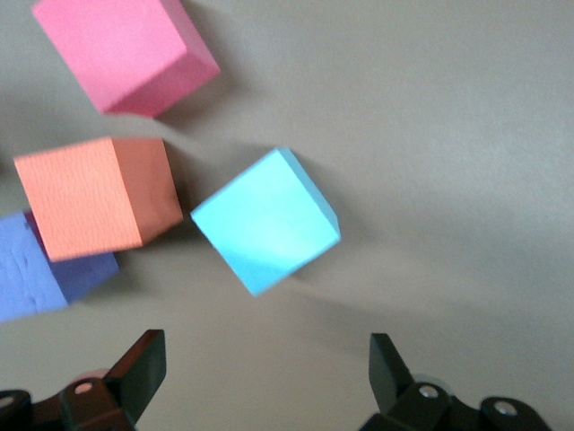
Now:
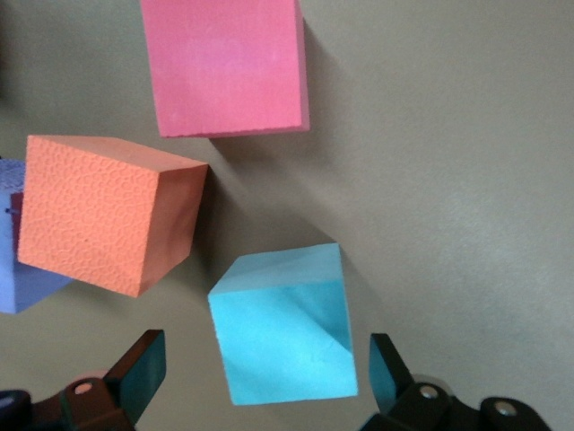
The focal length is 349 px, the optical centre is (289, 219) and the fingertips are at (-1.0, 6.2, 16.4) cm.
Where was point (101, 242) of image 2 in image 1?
[98, 212]
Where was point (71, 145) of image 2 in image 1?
[45, 153]
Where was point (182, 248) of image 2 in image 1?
[170, 208]
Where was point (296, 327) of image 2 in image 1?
[272, 211]
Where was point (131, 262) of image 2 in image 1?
[124, 215]
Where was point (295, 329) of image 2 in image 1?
[272, 213]
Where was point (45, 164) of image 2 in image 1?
[34, 176]
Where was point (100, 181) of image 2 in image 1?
[75, 168]
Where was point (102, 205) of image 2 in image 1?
[85, 184]
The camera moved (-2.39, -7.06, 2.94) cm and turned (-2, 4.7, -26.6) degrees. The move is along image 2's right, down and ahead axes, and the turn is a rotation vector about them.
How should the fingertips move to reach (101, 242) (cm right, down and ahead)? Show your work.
Same point in image 1: (98, 212)
Lens distortion: small
With the camera's turn undone = (98, 212) rotated by (2, -4.7, 26.6) degrees = (87, 103)
Parallax in y = 103 − 242 = -139 px
Pixels from centre = 103 − 219 = -116 px
Depth = (focal length × move down − pixels from centre × move ahead) ÷ parallax = (349 × (-7.06) − (-116) × 2.94) ÷ (-139) = (-2463.94 − (-341.04)) ÷ (-139) = -2122.9 ÷ (-139) = 15.3 cm
Right of the camera = (x − centre x) × depth ÷ focal length = (101 − 289) × 15.3 ÷ 349 = -8.2 cm
Down from the camera = (y − centre y) × depth ÷ focal length = (242 − 219) × 15.3 ÷ 349 = 1.0 cm
From the fingertips = (right, down, depth) − fingertips = (-8.2, 1.0, 15.3) − (-1.0, 6.2, 16.4) = (-7.2, -5.2, -1.1) cm
If I closed now, would that point be between the fingertips? no
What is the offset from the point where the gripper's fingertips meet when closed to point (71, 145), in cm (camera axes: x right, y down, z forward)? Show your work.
Same point in image 1: (45, 153)
Lens distortion: small
With the camera's turn undone = (45, 153) rotated by (2, -4.7, 26.6) degrees = (61, 20)
Parallax in y = 20 − 145 = -125 px
Pixels from centre = 20 − 219 = -199 px
Depth = (focal length × move down − pixels from centre × move ahead) ÷ parallax = (349 × (-7.06) − (-199) × 2.94) ÷ (-125) = (-2463.94 − (-585.06)) ÷ (-125) = -1878.88 ÷ (-125) = 15.0 cm
Right of the camera = (x − centre x) × depth ÷ focal length = (71 − 289) × 15.0 ÷ 349 = -9.4 cm
Down from the camera = (y − centre y) × depth ÷ focal length = (145 − 219) × 15.0 ÷ 349 = -3.2 cm
From the fingertips = (right, down, depth) − fingertips = (-9.4, -3.2, 15.0) − (-1.0, 6.2, 16.4) = (-8.4, -9.4, -1.4) cm
If I closed now, would that point be between the fingertips? no
